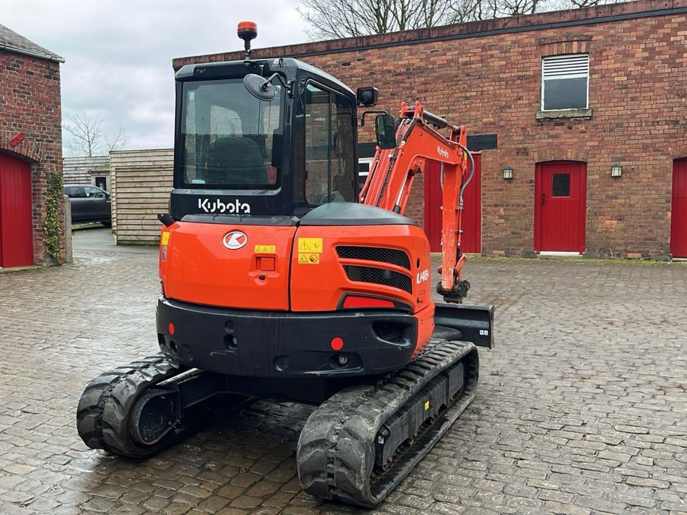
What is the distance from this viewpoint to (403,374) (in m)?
4.66

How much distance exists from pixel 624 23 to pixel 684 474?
13568 mm

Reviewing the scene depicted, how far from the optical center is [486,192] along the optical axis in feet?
56.2

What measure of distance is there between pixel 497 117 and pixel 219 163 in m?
13.4

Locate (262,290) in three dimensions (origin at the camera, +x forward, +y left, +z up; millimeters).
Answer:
(4212, 493, -201)

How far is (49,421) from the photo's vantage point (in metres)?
5.36

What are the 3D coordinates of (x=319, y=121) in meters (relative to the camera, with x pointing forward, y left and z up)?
(4.67, 0.16, 0.91)

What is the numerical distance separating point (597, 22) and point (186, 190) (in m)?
14.0

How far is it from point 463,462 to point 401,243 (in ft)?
4.99

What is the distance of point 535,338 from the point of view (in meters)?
8.39

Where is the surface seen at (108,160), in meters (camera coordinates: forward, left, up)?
(34.50, 11.83, 4.88)

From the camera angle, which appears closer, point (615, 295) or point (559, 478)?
point (559, 478)

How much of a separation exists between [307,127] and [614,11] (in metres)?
13.6

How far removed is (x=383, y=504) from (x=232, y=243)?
1777 millimetres

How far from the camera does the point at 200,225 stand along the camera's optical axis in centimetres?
443

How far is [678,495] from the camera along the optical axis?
418 centimetres

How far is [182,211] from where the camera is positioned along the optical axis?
4.64 metres

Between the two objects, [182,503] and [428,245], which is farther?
[428,245]

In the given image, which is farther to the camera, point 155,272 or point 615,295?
point 155,272

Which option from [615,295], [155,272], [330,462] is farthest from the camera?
[155,272]

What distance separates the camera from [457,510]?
3.97m

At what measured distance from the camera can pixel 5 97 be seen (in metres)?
13.6

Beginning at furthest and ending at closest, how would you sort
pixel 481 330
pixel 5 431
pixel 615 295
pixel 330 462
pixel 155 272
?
pixel 155 272
pixel 615 295
pixel 481 330
pixel 5 431
pixel 330 462
